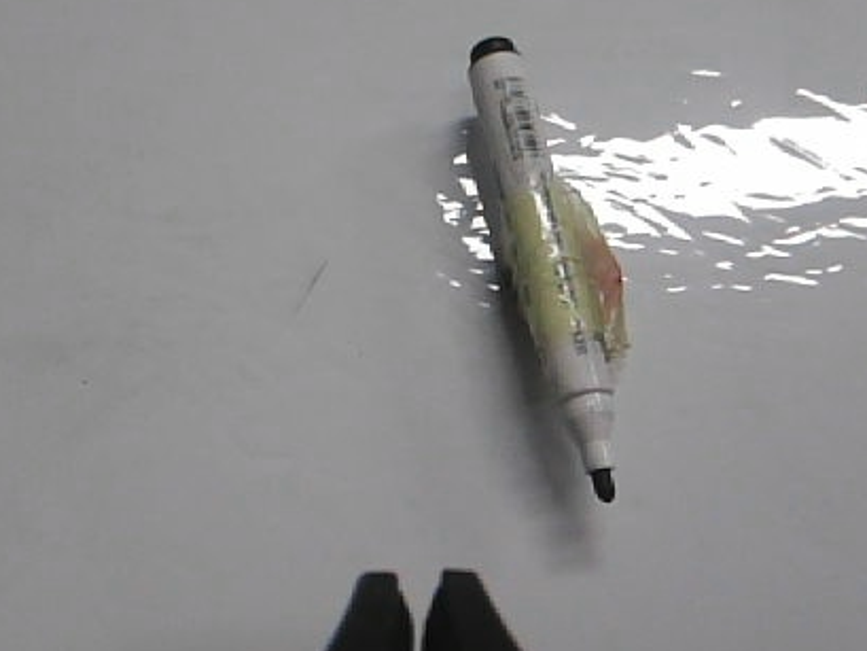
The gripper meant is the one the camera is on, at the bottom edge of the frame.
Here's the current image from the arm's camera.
The left-right offset of the uncapped marker with respect to the end effector is 1.3 inches to the right.
In the pointing direction, the distance still to close between the jaws and the uncapped marker is 5.9 inches.
